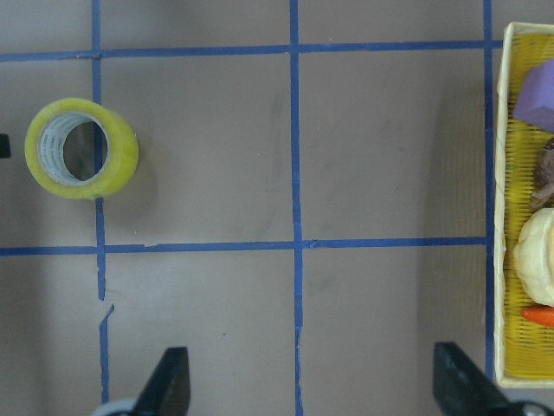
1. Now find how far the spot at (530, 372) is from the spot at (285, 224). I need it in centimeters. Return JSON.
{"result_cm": 33.2}
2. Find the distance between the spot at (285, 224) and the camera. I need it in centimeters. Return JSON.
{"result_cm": 49.4}
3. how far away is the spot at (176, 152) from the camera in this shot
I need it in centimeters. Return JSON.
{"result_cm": 49.2}
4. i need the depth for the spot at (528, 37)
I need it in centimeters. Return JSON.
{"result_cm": 44.8}
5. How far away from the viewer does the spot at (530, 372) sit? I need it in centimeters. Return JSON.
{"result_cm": 46.3}
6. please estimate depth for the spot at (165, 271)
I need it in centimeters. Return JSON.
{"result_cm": 49.7}
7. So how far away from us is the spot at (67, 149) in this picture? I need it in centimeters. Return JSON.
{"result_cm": 49.2}
